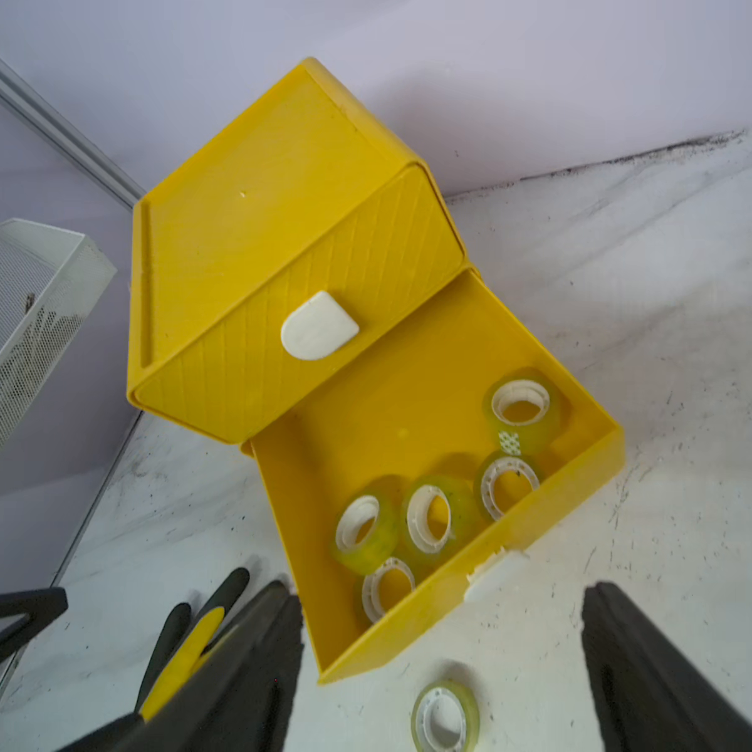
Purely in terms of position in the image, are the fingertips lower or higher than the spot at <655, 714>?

higher

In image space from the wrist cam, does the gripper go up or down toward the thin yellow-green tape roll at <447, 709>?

down

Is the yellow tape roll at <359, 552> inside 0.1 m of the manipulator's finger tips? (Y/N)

N

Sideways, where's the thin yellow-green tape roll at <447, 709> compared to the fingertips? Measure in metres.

right by 0.005 m

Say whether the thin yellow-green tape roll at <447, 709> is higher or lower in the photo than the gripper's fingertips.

lower

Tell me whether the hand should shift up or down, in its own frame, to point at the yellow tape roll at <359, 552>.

down

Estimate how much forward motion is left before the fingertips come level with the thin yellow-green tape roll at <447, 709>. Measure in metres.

0.098 m

